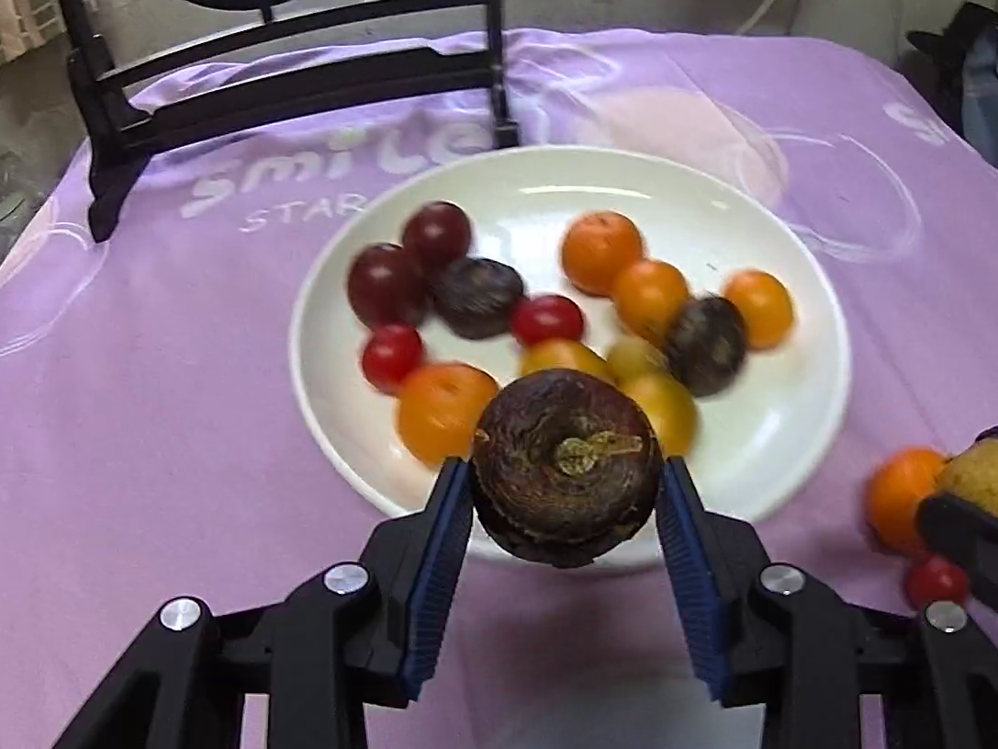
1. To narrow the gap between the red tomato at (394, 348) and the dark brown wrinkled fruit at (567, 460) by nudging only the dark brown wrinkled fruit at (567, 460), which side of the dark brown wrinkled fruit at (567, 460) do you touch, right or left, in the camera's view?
right
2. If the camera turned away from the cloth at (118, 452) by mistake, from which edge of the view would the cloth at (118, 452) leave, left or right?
left
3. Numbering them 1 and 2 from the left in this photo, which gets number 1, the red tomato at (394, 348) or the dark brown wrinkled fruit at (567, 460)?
the red tomato
